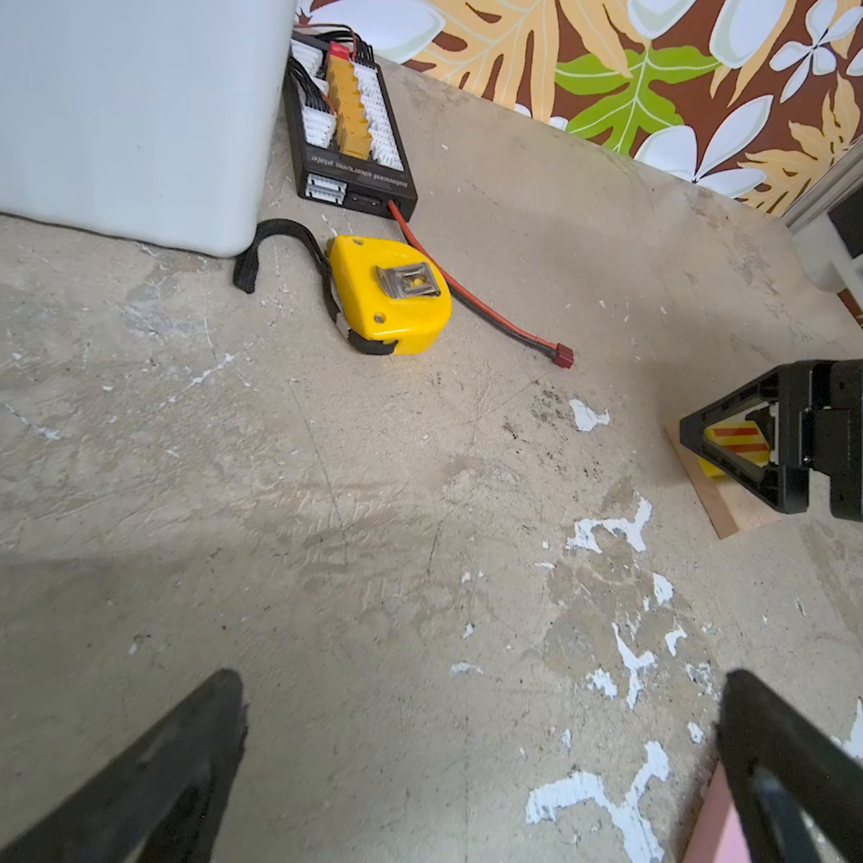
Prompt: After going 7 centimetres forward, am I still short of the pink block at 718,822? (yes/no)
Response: No.

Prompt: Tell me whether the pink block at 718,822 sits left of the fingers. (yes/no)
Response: No.

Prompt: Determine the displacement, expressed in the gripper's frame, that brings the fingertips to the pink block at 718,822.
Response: 9.3 centimetres right, 12.6 centimetres down, 4.2 centimetres forward.

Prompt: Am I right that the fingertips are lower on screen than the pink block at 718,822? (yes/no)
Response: No.

